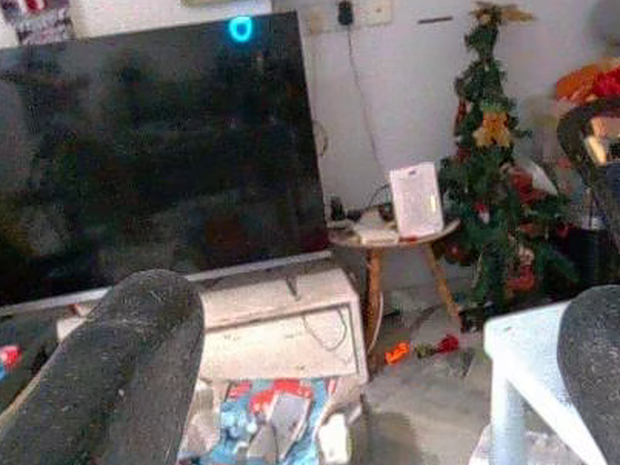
| d_depth(pixel x=603, y=388, pixel x=82, y=462) (centimetres) | 2.4 |
| d_depth(pixel x=253, y=410, pixel x=165, y=370) (centimetres) | 125.1 |
| d_depth(pixel x=240, y=433, pixel x=603, y=353) (centimetres) | 121.3 |
| pixel x=210, y=416 distance from lens (centimetres) | 131.6 |
